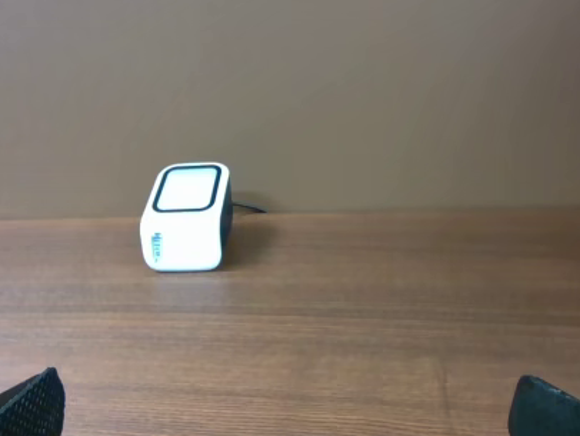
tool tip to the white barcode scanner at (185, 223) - 16.4 in
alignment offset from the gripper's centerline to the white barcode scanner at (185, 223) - left by 4.4 in / down by 5.2 in
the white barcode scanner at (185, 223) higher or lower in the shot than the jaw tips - higher
